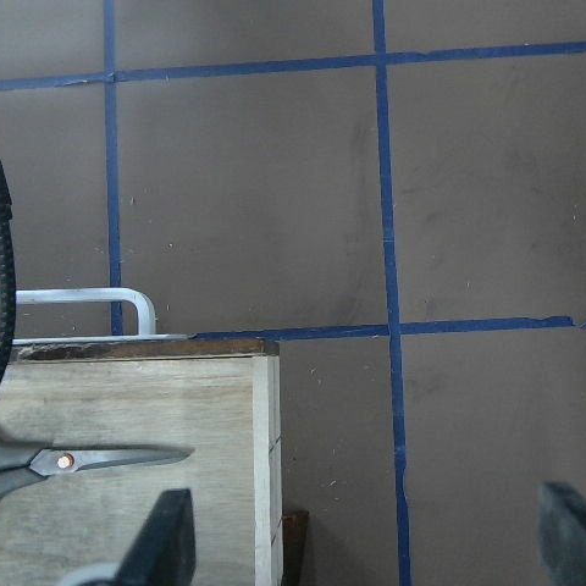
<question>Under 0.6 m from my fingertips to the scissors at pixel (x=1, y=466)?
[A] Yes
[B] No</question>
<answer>[A] Yes</answer>
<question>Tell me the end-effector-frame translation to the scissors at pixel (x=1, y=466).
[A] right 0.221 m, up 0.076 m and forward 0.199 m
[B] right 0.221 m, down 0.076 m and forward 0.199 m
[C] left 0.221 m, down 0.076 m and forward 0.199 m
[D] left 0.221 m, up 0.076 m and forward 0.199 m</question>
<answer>[C] left 0.221 m, down 0.076 m and forward 0.199 m</answer>
